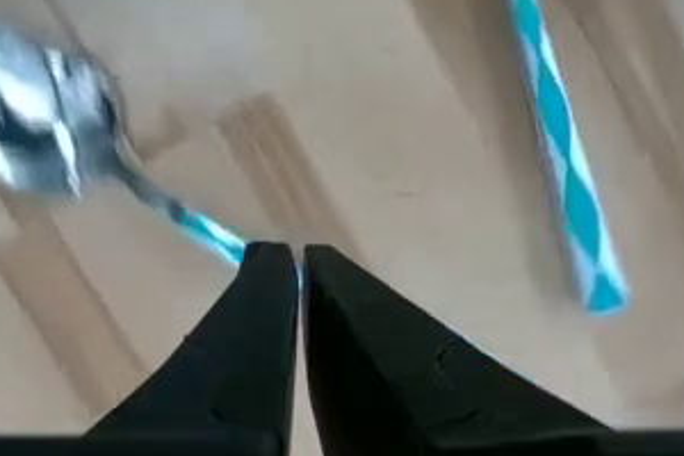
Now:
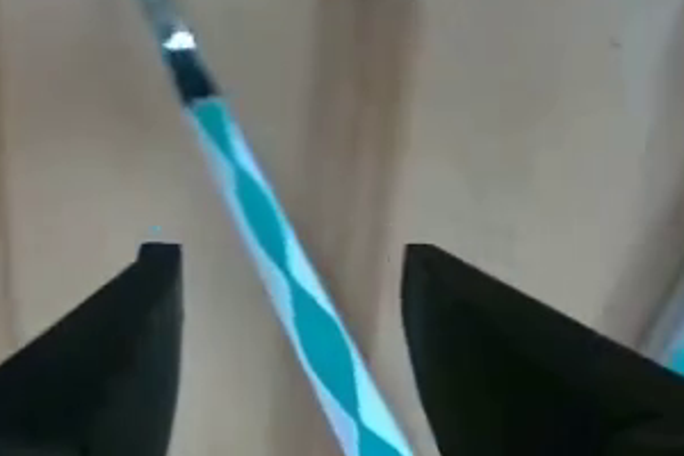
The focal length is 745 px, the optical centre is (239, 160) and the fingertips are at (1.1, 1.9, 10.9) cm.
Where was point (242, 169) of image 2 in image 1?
[229, 244]
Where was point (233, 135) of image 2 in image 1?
[211, 226]
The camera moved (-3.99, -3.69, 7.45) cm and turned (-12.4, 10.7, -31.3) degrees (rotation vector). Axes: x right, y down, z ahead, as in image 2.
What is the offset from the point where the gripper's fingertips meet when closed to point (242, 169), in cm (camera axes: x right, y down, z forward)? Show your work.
In image 1: (229, 244)
Lens distortion: small
With the camera's turn undone = (229, 244) rotated by (12.4, -10.7, 31.3) degrees = (94, 34)
Disparity in x = 94 - 242 = -148 px
Pixels from centre = 94 - 239 = -145 px
Depth = (focal length * move right - pixels from centre * move ahead) / disparity = (745 * (-3.99) - (-145) * 7.45) / (-148) = (-2972.55 - (-1080.25)) / (-148) = -1892.3 / (-148) = 12.8 cm
Right of the camera = (x - centre x) * depth / focal length = (242 - 239) * 12.8 / 745 = 0.1 cm
Down from the camera = (y - centre y) * depth / focal length = (169 - 160) * 12.8 / 745 = 0.2 cm
From the fingertips = (right, down, depth) - fingertips = (0.1, 0.2, 12.8) - (1.1, 1.9, 10.9) = (-1.0, -1.7, 1.9) cm
Between the fingers? no
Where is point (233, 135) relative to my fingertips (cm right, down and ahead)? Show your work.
In image 1: (211, 226)
Lens distortion: small
With the camera's turn undone = (211, 226) rotated by (12.4, -10.7, 31.3) degrees = (87, 8)
Disparity in x = 87 - 233 = -146 px
Pixels from centre = 87 - 239 = -152 px
Depth = (focal length * move right - pixels from centre * move ahead) / disparity = (745 * (-3.99) - (-152) * 7.45) / (-146) = (-2972.55 - (-1132.4)) / (-146) = -1840.15 / (-146) = 12.6 cm
Right of the camera = (x - centre x) * depth / focal length = (233 - 239) * 12.6 / 745 = -0.1 cm
Down from the camera = (y - centre y) * depth / focal length = (135 - 160) * 12.6 / 745 = -0.4 cm
From the fingertips = (right, down, depth) - fingertips = (-0.1, -0.4, 12.6) - (1.1, 1.9, 10.9) = (-1.2, -2.3, 1.7) cm
Between the fingers? no
